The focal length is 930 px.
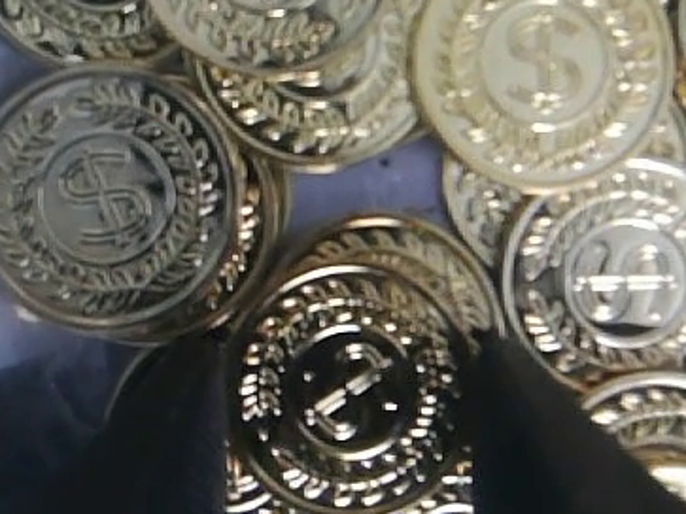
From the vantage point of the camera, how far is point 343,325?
0.116 metres

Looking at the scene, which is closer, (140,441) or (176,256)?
(140,441)

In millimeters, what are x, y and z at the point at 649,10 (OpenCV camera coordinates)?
(40, -32, 118)

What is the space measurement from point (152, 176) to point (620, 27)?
63 millimetres

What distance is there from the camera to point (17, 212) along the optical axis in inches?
4.64

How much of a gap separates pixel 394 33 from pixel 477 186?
2.3cm

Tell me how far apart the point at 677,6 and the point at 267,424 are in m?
0.075

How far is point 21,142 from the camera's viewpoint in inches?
4.60

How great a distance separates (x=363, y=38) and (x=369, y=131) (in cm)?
1.2

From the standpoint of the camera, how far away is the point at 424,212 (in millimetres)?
124

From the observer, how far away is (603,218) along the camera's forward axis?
0.407ft

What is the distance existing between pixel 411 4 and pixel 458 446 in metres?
0.056

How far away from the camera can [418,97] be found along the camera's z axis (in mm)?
119

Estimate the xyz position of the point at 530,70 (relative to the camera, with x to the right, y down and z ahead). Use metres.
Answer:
(0.024, -0.024, 0.119)

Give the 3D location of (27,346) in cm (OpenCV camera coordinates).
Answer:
(-4.1, 1.1, 12.4)

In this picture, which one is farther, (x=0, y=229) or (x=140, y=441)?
(x=0, y=229)

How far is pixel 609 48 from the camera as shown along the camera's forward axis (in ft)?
0.390

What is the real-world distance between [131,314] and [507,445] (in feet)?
0.160

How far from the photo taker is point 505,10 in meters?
0.118

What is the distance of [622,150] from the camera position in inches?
4.77

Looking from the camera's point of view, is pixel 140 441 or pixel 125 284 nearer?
pixel 140 441
